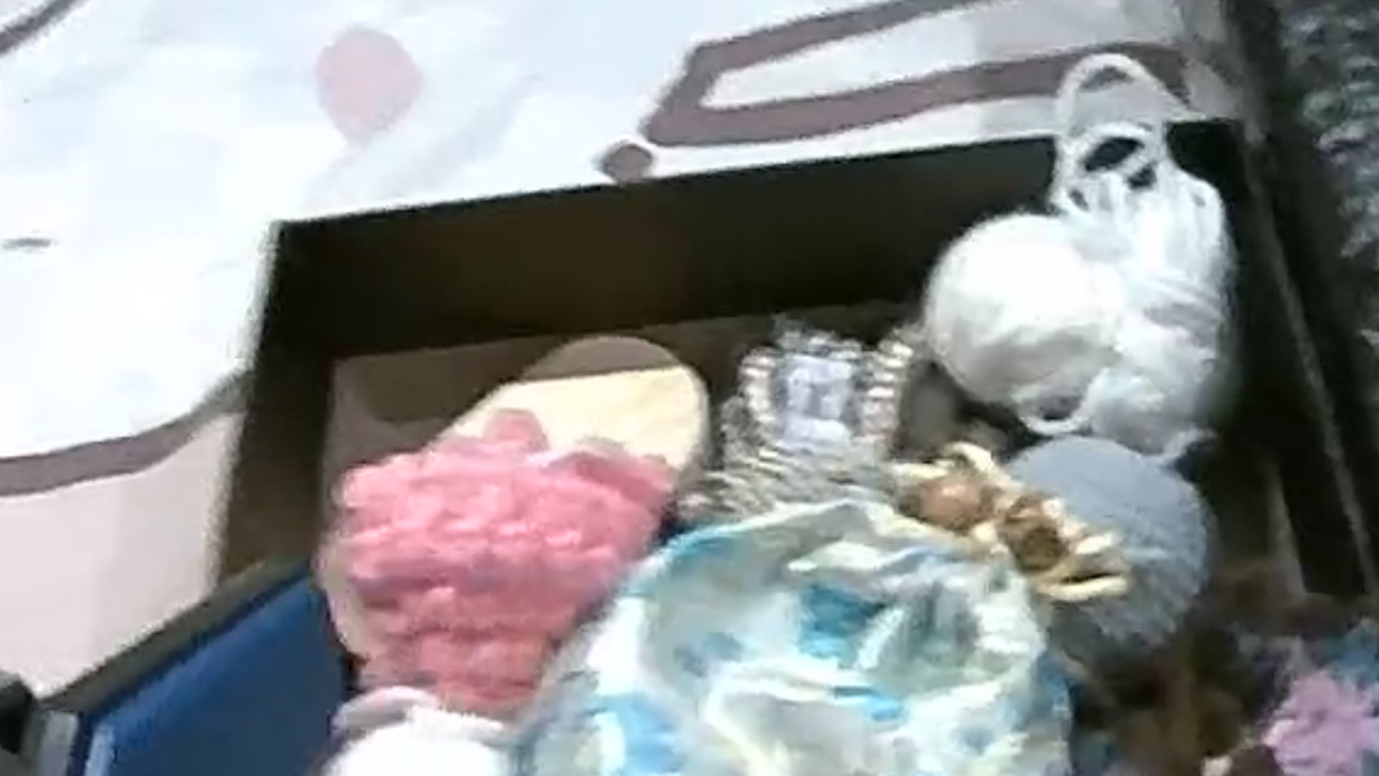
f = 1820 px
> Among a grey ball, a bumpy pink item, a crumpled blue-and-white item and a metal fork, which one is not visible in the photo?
Fork
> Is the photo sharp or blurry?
The photo is blurry, with soft edges and little fine detail.
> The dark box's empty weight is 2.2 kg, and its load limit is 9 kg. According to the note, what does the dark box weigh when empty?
2.2 kg
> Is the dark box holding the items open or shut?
Open
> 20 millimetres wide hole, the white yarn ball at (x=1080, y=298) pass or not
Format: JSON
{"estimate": false}
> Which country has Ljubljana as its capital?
Ljubljana is the capital of Slovenia.
